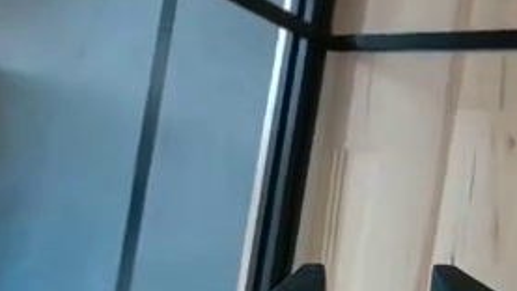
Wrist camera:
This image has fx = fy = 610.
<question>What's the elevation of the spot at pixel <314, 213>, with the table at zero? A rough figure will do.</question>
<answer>0 centimetres</answer>
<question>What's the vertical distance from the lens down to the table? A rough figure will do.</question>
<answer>31 centimetres</answer>
